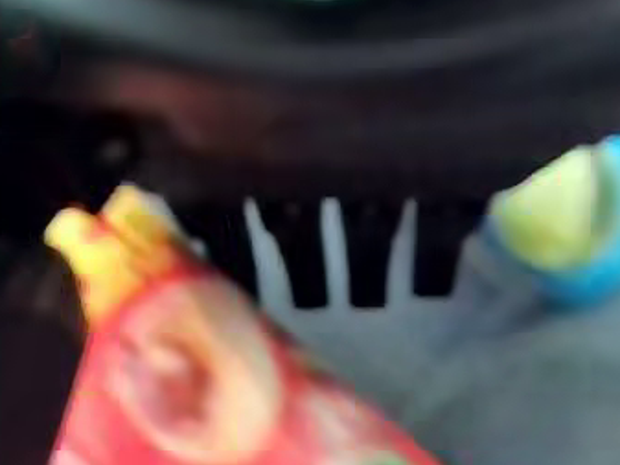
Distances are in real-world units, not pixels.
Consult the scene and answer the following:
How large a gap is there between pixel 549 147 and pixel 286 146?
3.0cm

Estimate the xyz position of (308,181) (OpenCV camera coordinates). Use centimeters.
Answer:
(0.0, -0.7, 7.5)

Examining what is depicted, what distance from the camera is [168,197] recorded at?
79mm

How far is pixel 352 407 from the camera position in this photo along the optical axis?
0.086 meters

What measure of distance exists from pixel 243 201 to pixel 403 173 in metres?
0.025

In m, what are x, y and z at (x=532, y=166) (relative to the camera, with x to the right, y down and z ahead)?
(0.027, -0.008, 0.068)

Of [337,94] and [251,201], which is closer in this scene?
[337,94]

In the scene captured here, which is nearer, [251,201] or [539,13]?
[539,13]

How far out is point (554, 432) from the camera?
0.363ft

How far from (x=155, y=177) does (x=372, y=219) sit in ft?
0.114

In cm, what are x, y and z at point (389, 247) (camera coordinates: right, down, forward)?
(1.5, 0.3, 10.4)

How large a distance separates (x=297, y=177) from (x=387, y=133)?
1.5 centimetres

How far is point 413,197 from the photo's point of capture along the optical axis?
79 millimetres

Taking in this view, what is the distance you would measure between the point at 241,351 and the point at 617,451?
80 millimetres

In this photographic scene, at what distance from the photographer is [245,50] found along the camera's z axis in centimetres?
5.6

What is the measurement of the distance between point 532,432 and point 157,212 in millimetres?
91

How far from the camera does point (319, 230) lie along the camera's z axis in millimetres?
102

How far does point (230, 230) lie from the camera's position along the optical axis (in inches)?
4.25

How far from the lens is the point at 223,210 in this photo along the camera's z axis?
97 mm

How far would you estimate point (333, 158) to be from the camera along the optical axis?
6.9 cm
